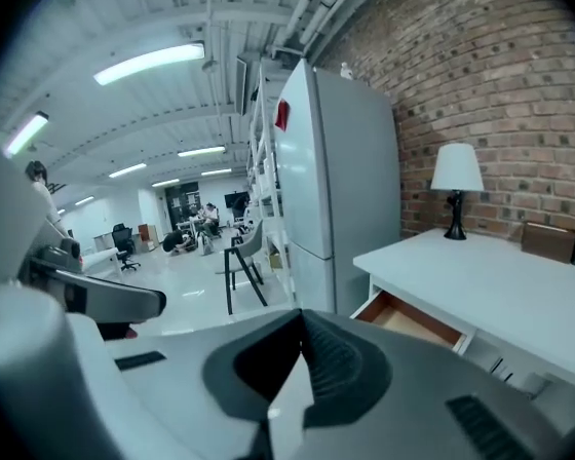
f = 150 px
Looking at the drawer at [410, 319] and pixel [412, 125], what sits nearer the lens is the drawer at [410, 319].
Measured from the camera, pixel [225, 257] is 1208mm away.
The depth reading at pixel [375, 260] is 414mm.
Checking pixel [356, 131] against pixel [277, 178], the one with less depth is pixel [356, 131].
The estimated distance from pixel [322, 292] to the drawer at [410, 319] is 382mm.
